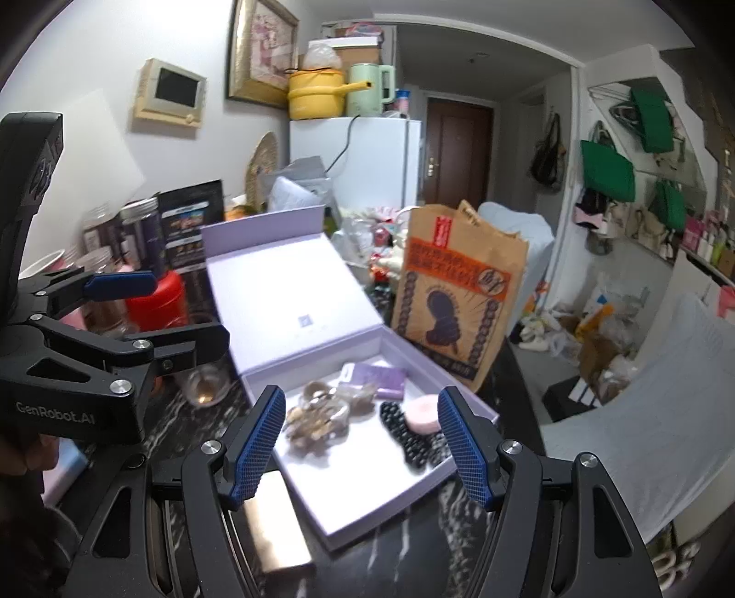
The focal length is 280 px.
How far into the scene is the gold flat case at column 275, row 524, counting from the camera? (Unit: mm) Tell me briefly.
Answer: 183 mm.
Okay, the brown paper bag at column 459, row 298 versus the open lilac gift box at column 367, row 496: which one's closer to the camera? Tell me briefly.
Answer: The open lilac gift box, I think.
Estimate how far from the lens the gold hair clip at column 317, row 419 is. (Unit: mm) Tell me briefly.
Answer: Somewhere near 274 mm.
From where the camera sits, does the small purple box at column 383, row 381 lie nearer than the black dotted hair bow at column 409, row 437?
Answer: nope
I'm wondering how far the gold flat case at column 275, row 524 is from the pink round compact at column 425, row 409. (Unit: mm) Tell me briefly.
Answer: About 192 mm, straight-line.
